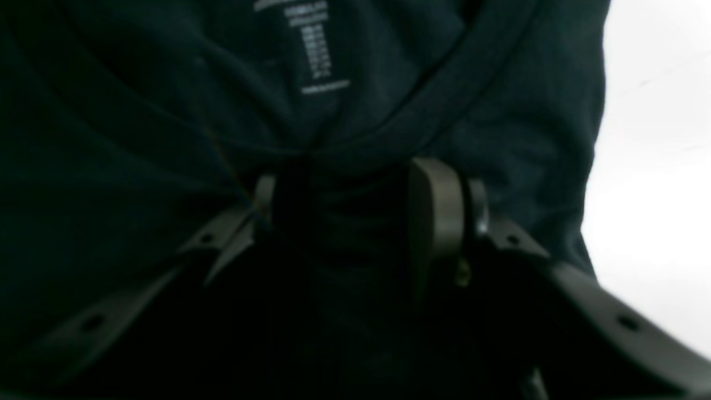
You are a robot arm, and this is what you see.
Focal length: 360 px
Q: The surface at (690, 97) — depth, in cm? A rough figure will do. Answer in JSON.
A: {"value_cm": 12}
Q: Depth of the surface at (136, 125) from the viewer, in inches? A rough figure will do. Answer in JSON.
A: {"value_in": 5}
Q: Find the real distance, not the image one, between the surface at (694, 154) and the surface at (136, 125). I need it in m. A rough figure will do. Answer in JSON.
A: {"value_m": 0.19}
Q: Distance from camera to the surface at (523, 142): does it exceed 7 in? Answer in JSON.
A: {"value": false}
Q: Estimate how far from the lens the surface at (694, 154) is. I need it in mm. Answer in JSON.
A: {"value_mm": 121}
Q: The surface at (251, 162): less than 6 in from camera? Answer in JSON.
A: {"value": true}
